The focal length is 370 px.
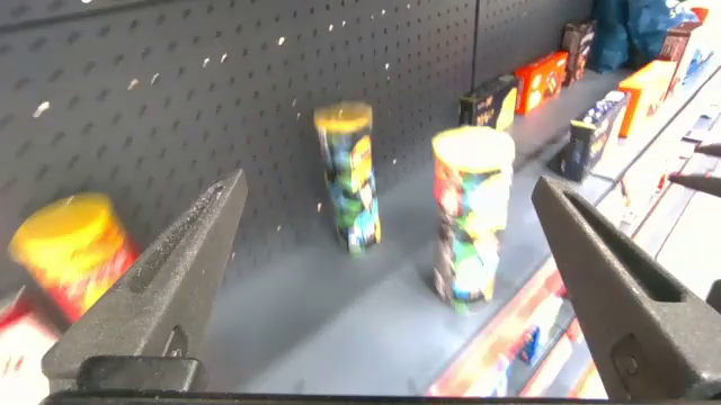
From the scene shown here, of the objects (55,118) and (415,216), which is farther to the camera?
(415,216)

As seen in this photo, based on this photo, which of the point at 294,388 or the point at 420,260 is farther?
the point at 420,260

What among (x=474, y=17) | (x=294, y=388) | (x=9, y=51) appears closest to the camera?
(x=9, y=51)

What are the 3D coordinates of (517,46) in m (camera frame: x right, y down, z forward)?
(0.343, -0.350, 0.801)

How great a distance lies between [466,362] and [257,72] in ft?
1.322

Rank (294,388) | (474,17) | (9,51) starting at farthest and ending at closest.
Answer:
1. (474,17)
2. (294,388)
3. (9,51)

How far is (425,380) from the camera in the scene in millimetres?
373

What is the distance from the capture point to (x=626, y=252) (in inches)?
3.42

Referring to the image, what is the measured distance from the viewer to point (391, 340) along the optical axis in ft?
1.367

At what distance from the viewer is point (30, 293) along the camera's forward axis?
1.150ft

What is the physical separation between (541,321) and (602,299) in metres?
0.386

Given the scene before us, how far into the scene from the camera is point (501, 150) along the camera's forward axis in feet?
1.141

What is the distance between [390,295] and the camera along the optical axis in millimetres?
471

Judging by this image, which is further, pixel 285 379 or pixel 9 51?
pixel 285 379

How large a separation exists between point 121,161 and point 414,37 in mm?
447

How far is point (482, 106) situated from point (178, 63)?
56.0cm

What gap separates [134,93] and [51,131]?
0.077m

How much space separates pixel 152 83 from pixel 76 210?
0.141 metres

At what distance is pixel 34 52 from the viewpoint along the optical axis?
299 mm

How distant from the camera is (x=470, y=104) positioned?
0.716 metres

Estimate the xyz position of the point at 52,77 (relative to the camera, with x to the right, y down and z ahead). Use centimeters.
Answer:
(-26.5, -11.1, 31.1)

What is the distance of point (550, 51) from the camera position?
2.985ft

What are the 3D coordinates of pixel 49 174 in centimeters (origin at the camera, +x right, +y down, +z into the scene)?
(-28.5, -2.9, 33.2)
